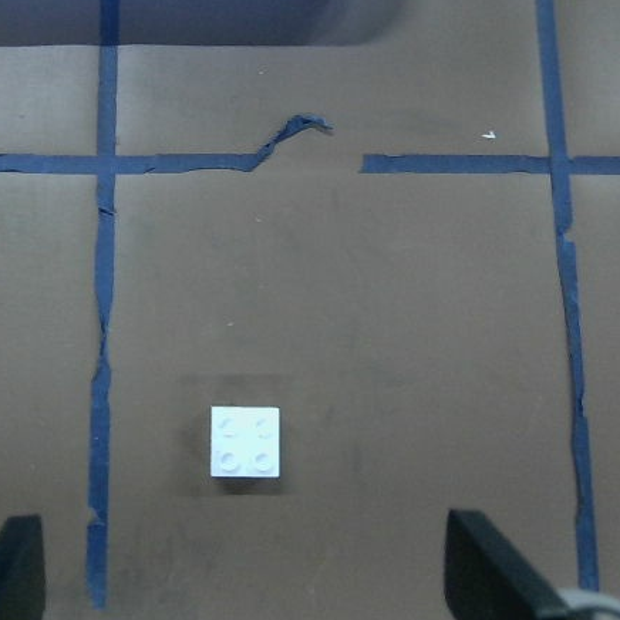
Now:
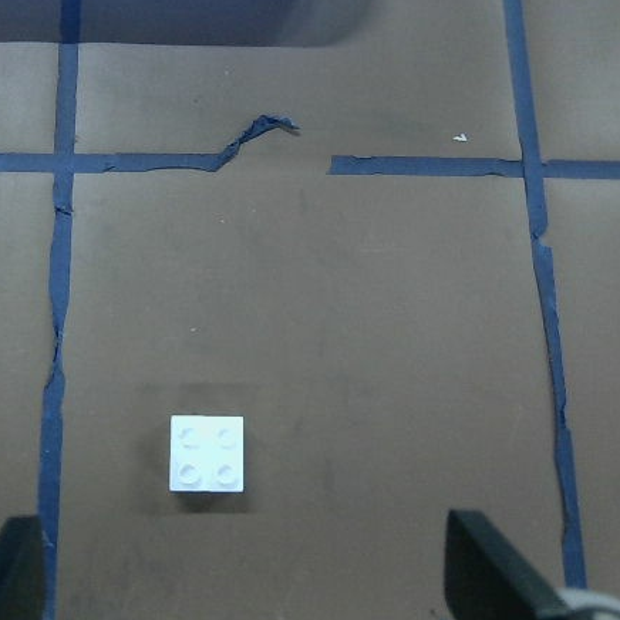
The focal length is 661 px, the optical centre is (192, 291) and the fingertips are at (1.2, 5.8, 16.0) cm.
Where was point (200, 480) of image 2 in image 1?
[239, 466]
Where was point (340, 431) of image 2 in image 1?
[369, 420]
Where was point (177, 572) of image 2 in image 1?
[217, 549]
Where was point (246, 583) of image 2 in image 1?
[281, 559]
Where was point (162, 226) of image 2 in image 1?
[201, 225]
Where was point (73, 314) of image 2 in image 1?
[117, 311]
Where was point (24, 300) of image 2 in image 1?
[72, 298]
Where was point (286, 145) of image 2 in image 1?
[319, 145]
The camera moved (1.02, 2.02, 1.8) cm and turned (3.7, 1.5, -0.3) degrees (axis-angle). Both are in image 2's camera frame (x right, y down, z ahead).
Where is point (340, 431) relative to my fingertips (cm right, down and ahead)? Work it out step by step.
Match in image 1: (369, 420)
Lens distortion: small
Corrected for the turn = (369, 420) rotated by (-3.7, -1.5, 0.3) degrees = (352, 465)
Parallax in y = 465 - 431 = 34 px
Pixels from centre = 465 - 291 = 174 px
Depth = (focal length * move down - pixels from centre * move ahead) / parallax = (661 * 2.02 - 174 * 1.8) / 34 = (1335.22 - 313.2) / 34 = 1022.02 / 34 = 30.1 cm
Right of the camera = (x - centre x) * depth / focal length = (340 - 192) * 30.1 / 661 = 6.7 cm
Down from the camera = (y - centre y) * depth / focal length = (431 - 291) * 30.1 / 661 = 6.4 cm
Offset = (right, down, depth) - fingertips = (6.7, 6.4, 30.1) - (1.2, 5.8, 16.0) = (5.5, 0.6, 14.1) cm
Would closing now pinch that exact spot? no
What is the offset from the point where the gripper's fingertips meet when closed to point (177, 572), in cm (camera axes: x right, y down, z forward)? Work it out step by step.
Match in image 1: (217, 549)
Lens distortion: small
Corrected for the turn = (217, 549) rotated by (-3.7, -1.5, 0.3) degrees = (199, 599)
Parallax in y = 599 - 572 = 27 px
Pixels from centre = 599 - 291 = 308 px
Depth = (focal length * move down - pixels from centre * move ahead) / parallax = (661 * 2.02 - 308 * 1.8) / 27 = (1335.22 - 554.4) / 27 = 780.82 / 27 = 28.9 cm
Right of the camera = (x - centre x) * depth / focal length = (177 - 192) * 28.9 / 661 = -0.7 cm
Down from the camera = (y - centre y) * depth / focal length = (572 - 291) * 28.9 / 661 = 12.3 cm
Offset = (right, down, depth) - fingertips = (-0.7, 12.3, 28.9) - (1.2, 5.8, 16.0) = (-1.9, 6.5, 12.9) cm
Would closing now pinch that exact spot? no
